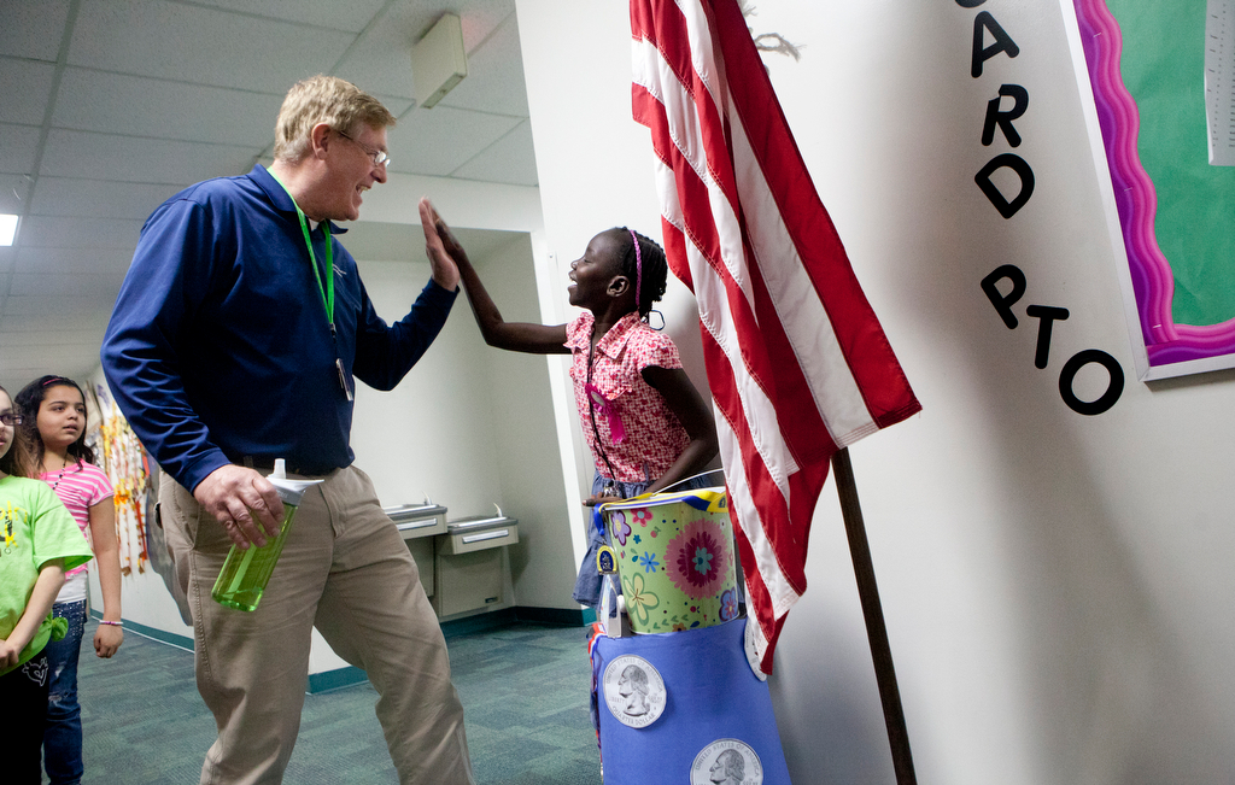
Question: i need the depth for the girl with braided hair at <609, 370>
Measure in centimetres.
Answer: ~195.9 centimetres.

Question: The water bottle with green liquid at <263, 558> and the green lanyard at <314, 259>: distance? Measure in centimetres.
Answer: ~57.6 centimetres.

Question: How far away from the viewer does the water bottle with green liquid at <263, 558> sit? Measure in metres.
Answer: ~1.608 metres.

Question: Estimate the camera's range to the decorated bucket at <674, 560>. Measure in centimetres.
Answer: ~175.1 centimetres.

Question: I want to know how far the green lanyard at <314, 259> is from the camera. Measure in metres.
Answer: ~1.846 metres.

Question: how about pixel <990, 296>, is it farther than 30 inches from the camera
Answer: Yes.

